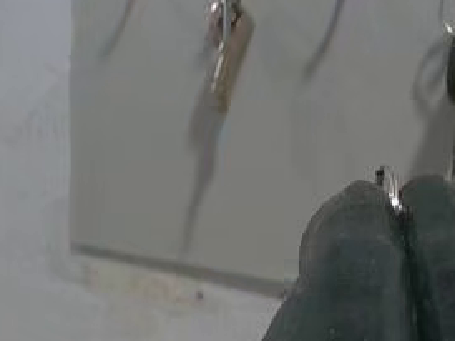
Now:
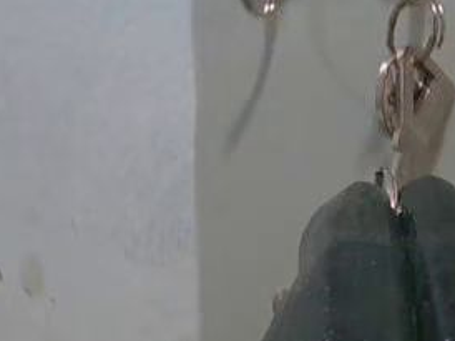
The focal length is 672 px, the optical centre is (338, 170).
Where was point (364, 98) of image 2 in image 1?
[198, 25]
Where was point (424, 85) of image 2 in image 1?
[236, 18]
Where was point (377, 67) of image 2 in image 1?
[209, 6]
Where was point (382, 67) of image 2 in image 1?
[213, 7]
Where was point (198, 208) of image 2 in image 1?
[72, 102]
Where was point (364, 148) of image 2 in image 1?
[199, 57]
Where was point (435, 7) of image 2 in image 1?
out of view
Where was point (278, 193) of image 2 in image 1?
[137, 88]
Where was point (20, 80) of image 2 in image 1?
out of view
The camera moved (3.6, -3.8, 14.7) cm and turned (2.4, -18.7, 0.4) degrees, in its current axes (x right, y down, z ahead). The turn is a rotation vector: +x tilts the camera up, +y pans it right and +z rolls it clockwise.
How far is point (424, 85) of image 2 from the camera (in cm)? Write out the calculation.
Match in image 1: (236, 18)
Lens distortion: small
Without the rotation = (236, 18) rotated by (-2.4, 18.7, -0.4) degrees = (456, 47)
Disparity in y = 47 - 85 = -38 px
Pixels from centre = 47 - 170 = -123 px
Depth = (focal length * move down - pixels from centre * move ahead) / disparity = (672 * (-3.8) - (-123) * 14.7) / (-38) = (-2553.6 - (-1808.1)) / (-38) = -745.5 / (-38) = 19.6 cm
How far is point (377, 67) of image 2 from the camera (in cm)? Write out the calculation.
Match in image 1: (209, 6)
Lens distortion: small
Without the rotation = (209, 6) rotated by (-2.4, 18.7, -0.4) degrees = (430, 37)
Disparity in x = 430 - 377 = 53 px
Pixels from centre = 430 - 338 = 92 px
Depth = (focal length * move right - pixels from centre * move ahead) / disparity = (672 * 3.6 - 92 * 14.7) / 53 = (2419.2 - 1352.4) / 53 = 1066.8 / 53 = 20.1 cm
